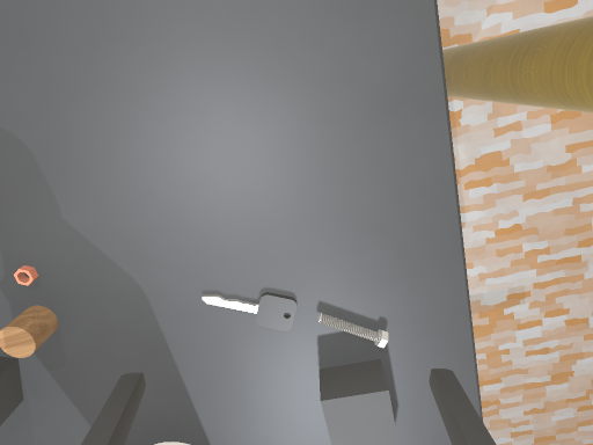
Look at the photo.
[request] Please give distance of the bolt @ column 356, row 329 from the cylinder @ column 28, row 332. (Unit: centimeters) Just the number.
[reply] 18.2
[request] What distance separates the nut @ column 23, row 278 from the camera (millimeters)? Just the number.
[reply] 229
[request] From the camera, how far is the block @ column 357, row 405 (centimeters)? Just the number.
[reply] 22.4
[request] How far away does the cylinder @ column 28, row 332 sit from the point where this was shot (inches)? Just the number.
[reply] 8.6
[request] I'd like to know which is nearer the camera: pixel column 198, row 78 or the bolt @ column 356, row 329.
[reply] pixel column 198, row 78
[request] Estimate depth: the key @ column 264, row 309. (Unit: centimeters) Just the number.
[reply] 23.1
